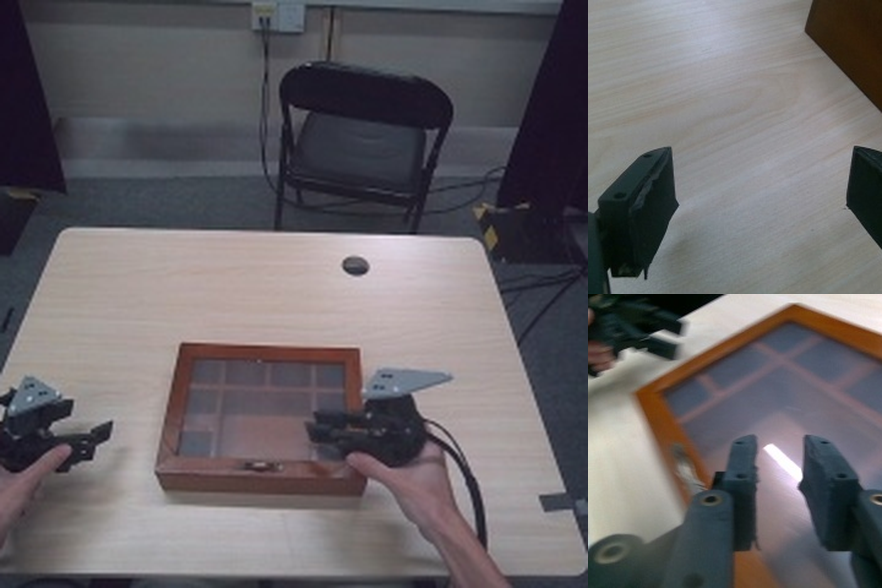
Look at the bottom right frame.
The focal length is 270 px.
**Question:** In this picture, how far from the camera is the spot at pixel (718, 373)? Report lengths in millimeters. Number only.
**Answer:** 330

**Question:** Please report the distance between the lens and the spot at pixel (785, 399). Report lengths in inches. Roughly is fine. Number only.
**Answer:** 10

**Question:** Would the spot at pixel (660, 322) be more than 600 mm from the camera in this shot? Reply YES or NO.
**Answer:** NO.

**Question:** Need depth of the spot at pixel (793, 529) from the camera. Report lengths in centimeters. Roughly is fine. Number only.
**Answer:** 18

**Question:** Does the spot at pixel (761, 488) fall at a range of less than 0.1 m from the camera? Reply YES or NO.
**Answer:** NO.

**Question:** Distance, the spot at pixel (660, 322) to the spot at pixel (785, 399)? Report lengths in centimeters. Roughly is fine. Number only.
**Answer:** 22

